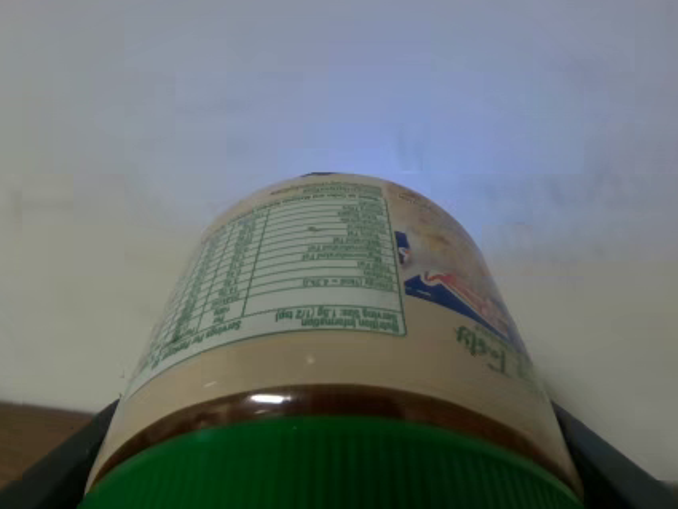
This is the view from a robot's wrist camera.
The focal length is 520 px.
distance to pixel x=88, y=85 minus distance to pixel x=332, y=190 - 5 inches
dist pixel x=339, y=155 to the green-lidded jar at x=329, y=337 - 6 inches
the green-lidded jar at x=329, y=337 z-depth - 3 inches
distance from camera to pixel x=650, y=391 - 9 inches
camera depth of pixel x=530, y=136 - 7 inches
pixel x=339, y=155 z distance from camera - 8 inches
